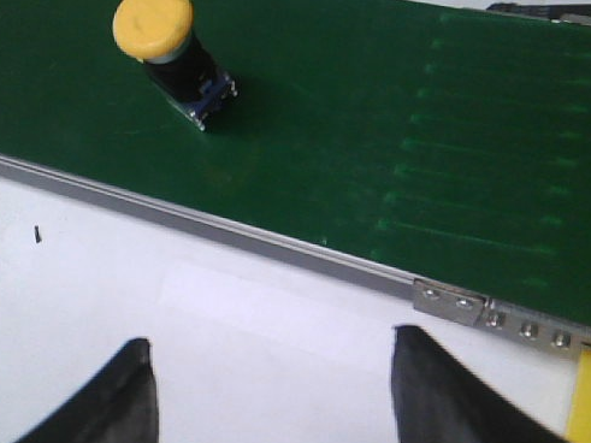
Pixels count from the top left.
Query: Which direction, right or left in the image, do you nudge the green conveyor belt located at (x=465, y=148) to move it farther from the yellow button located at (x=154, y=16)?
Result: Right
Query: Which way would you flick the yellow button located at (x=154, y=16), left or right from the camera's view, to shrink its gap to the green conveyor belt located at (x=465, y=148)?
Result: Right
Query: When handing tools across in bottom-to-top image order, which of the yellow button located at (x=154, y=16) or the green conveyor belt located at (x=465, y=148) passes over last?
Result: The yellow button
